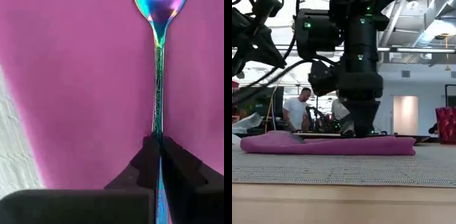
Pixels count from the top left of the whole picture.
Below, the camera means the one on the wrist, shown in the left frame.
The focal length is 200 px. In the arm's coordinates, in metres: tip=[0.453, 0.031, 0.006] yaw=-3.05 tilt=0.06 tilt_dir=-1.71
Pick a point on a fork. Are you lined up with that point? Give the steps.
Fork: pixel (158, 93)
Where the gripper would land: (160, 142)
Gap right in the picture ≈ -0.002 m
Gap up in the picture ≈ 0.029 m
Picture right, in the arm's axes = (cos(yaw), sin(yaw)) = (cos(-3.05), sin(-3.05)) = (-0.996, -0.091)
Picture up, in the arm's axes = (-sin(yaw), cos(yaw)) = (0.091, -0.996)
Move = gap right × picture right + gap up × picture up = -0.002 × (-0.996, -0.091) + 0.029 × (0.091, -0.996) = (0.005, -0.029) m
New position = tip + move = (0.453, 0.031) + (0.005, -0.029) = (0.458, 0.002) m
Distance to move = √(0.005² + (-0.029)²) = 0.029 m
Lined up (within 0.02 m)? 0.029 ≥ 0.02, so no
